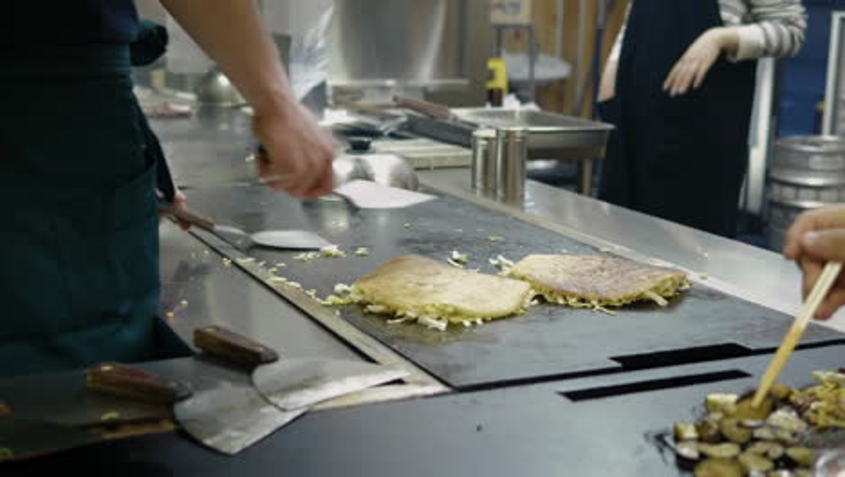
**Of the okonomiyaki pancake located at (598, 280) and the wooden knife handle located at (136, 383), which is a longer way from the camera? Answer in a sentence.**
As for the okonomiyaki pancake located at (598, 280) and the wooden knife handle located at (136, 383), the farther away is the okonomiyaki pancake.

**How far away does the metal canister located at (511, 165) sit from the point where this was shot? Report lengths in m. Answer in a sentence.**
Seen from the camera, the metal canister located at (511, 165) lies at a depth of 2.79 m.

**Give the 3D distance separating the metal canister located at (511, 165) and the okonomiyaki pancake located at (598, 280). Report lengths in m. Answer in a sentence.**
The segment joining the metal canister located at (511, 165) and the okonomiyaki pancake located at (598, 280) has a length of 0.79 m.

